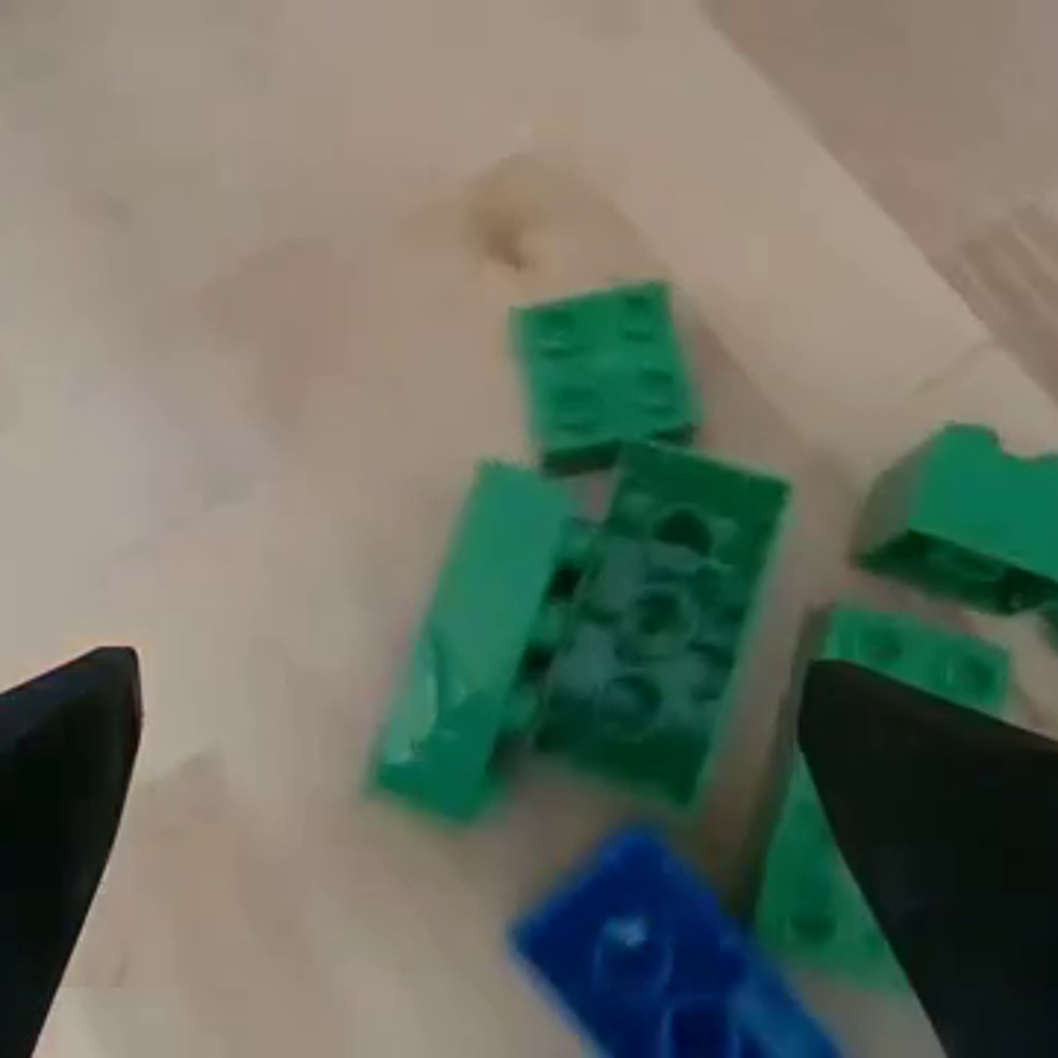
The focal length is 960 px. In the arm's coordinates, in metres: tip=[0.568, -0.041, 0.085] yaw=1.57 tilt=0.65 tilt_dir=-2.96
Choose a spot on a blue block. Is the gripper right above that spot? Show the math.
Blue block: at (645, 927)
Going straight down, the gripper lands at: (507, 743)
Offset right in the picture ≈ 0.022 m
Offset up in the picture ≈ -0.032 m
Picture right, in the arm's axes = (cos(yaw), sin(yaw)) = (cos(1.57), sin(1.57)) = (0.001, 1.000)
Picture up, in the arm's axes = (-sin(yaw), cos(yaw)) = (-1.000, 0.001)
Move = offset right * picture right + offset up * picture up = 0.022 * (0.001, 1.000) + (-0.032) * (-1.000, 0.001) = (0.032, 0.022) m
Target = tip + move = (0.568, -0.041) + (0.032, 0.022) = (0.600, -0.019) m
Length of the move = sqrt(0.032^2 + 0.022^2) = 0.039 m
Lined up (within 0.02 m)? 0.039 >= 0.02, so no
